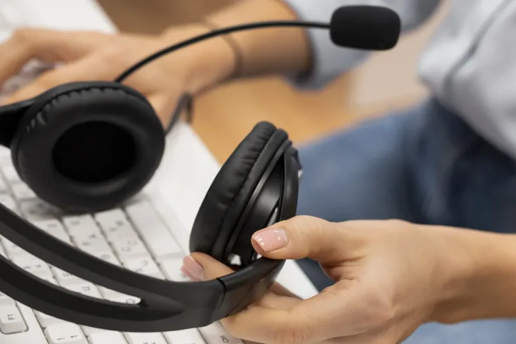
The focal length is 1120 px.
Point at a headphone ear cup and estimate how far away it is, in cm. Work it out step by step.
Pixel: (89, 146)
Edge pixels: (13, 162), (162, 130)
Size in the image = sqrt((162 - 13)^2 + (162 - 130)^2) = 152 px
Real size: about 7.3 cm
Distance = focal length * real size / size in the image = 1120 * 7.3 / 152 = 53.8 cm
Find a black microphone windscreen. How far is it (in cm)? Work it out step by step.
Pixel: (365, 27)
Edge pixels: (330, 25), (400, 29)
Size in the image = sqrt((400 - 330)^2 + (29 - 25)^2) = 70 px
Real size: about 3.7 cm
Distance = focal length * real size / size in the image = 1120 * 3.7 / 70 = 59.2 cm
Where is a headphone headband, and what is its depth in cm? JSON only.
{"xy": [65, 256], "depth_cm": 42.7}
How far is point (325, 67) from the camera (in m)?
0.739
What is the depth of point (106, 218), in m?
0.560
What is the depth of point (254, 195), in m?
0.476
